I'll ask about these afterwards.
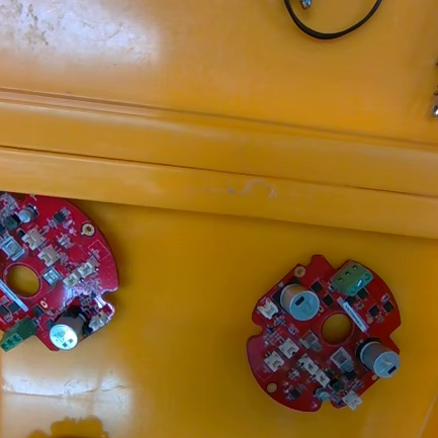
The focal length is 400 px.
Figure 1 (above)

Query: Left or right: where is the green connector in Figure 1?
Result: right
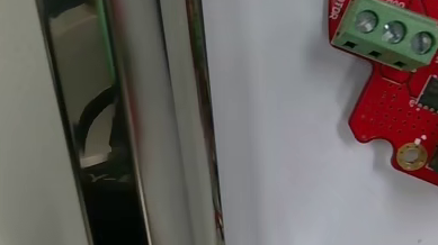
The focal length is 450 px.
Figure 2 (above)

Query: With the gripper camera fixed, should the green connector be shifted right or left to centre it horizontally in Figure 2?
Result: left
